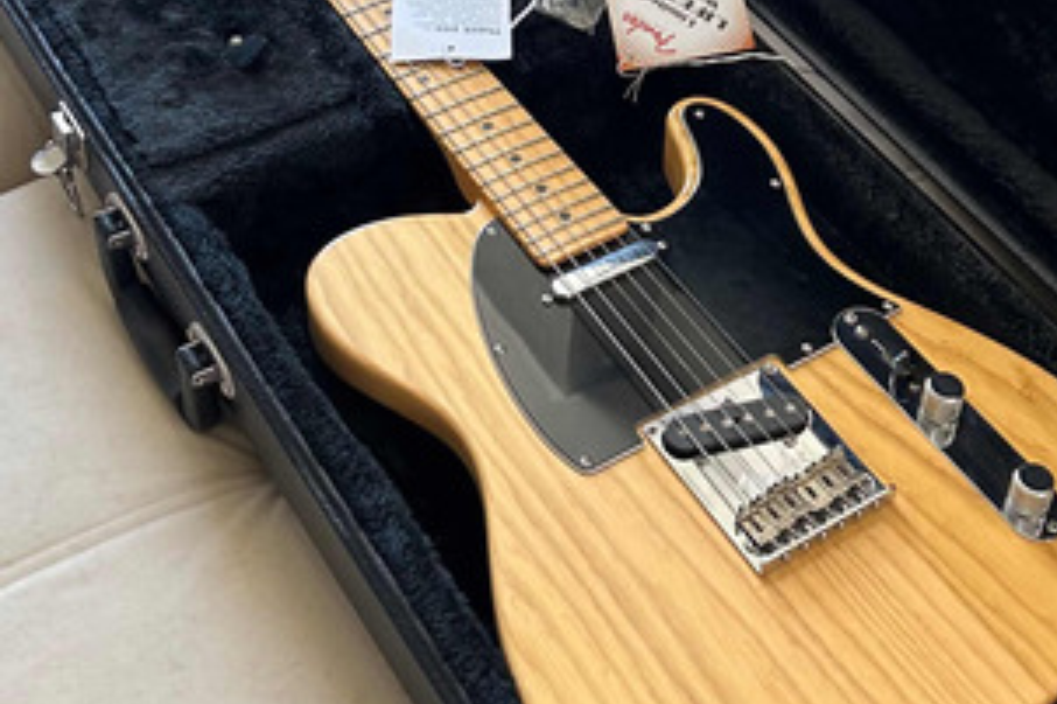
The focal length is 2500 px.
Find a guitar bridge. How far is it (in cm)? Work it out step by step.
Location: (764, 467)
Endpoints: (670, 411), (855, 516)
Size in the image = sqrt((855 - 670)^2 + (516 - 411)^2) = 213 px
Real size: about 11.5 cm
Distance from the camera = focal length * real size / size in the image = 2500 * 11.5 / 213 = 135.0 cm
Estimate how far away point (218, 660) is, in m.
1.378
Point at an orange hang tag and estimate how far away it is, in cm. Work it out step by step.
Location: (677, 1)
Endpoints: (607, 1), (743, 1)
Size in the image = 743 - 607 = 136 px
Real size: about 8.9 cm
Distance from the camera = focal length * real size / size in the image = 2500 * 8.9 / 136 = 163.6 cm
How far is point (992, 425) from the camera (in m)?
1.384
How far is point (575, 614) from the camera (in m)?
1.288
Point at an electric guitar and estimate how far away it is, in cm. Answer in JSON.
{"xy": [698, 439], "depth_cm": 136.2}
